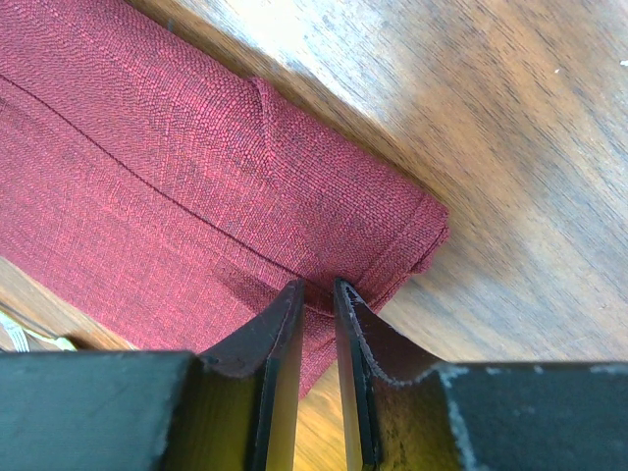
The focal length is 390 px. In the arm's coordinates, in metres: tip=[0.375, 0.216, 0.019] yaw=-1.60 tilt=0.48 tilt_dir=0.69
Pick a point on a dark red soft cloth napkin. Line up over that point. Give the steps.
Dark red soft cloth napkin: at (169, 190)
Where the gripper would land: (318, 288)
Offset right in the picture ≈ -0.064 m
Offset up in the picture ≈ 0.031 m
Picture right, in the arm's axes = (cos(yaw), sin(yaw)) = (cos(-1.60), sin(-1.60)) = (-0.029, -1.000)
Picture up, in the arm's axes = (-sin(yaw), cos(yaw)) = (1.000, -0.029)
Move = offset right * picture right + offset up * picture up = -0.064 * (-0.029, -1.000) + 0.031 * (1.000, -0.029) = (0.033, 0.063) m
New position = tip + move = (0.375, 0.216) + (0.033, 0.063) = (0.408, 0.279) m
Distance to move = sqrt(0.033^2 + 0.063^2) = 0.071 m
Lined up already (within 0.02 m)? 0.071 >= 0.02, so no
